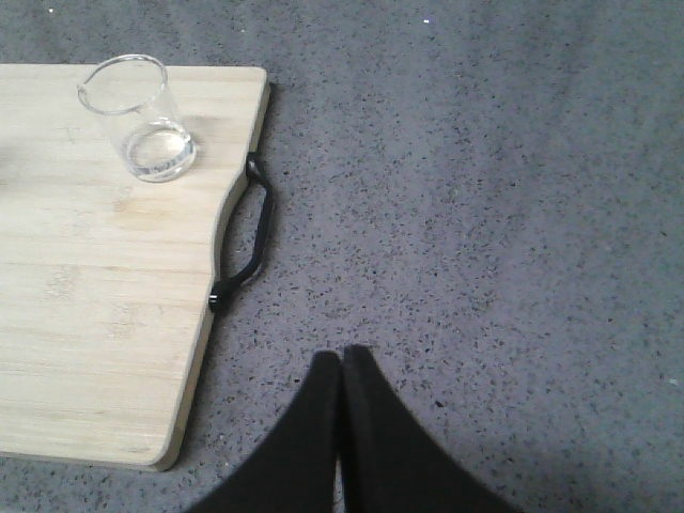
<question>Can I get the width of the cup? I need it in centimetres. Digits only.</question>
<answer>4.3</answer>
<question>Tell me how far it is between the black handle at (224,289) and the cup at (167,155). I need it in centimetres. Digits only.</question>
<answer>9.7</answer>
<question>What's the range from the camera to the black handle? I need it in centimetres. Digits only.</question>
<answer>28.7</answer>
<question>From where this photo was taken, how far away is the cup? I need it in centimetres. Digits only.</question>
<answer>32.3</answer>
